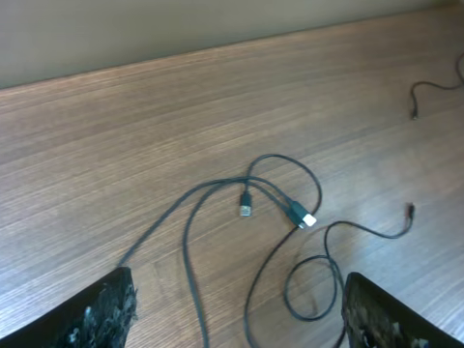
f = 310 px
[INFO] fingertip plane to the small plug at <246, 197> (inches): 11.8
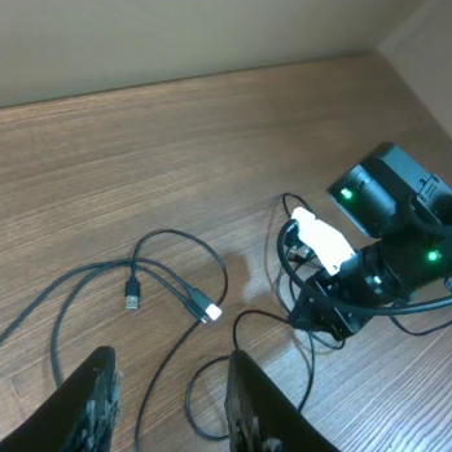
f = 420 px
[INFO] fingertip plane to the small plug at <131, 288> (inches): 11.7
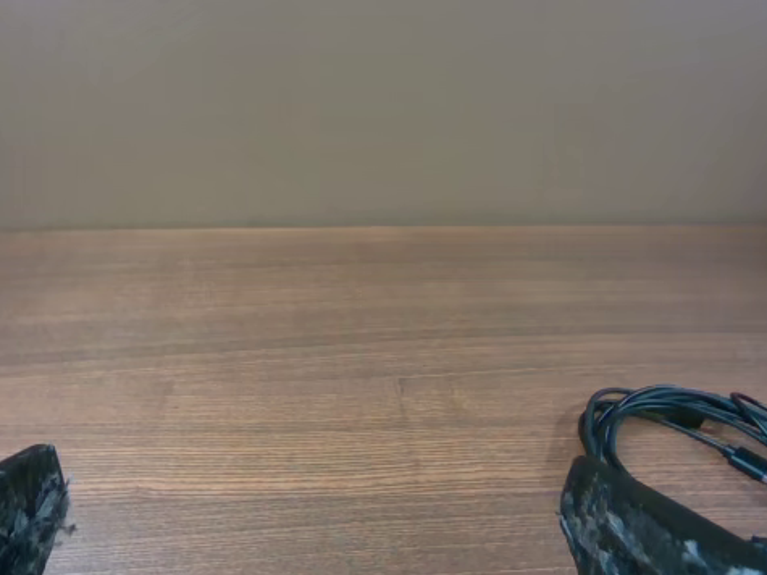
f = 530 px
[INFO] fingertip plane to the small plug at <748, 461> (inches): 6.4
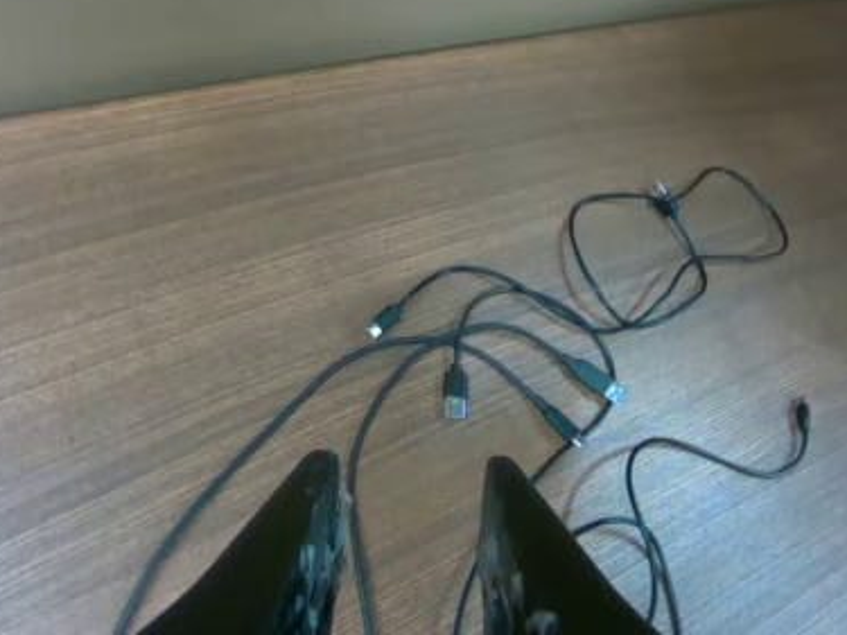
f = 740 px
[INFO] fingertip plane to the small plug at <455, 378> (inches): 11.9
